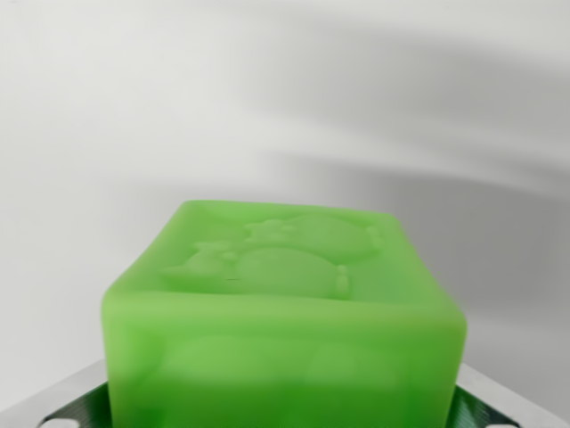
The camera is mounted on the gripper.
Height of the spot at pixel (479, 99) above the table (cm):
0
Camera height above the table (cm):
21
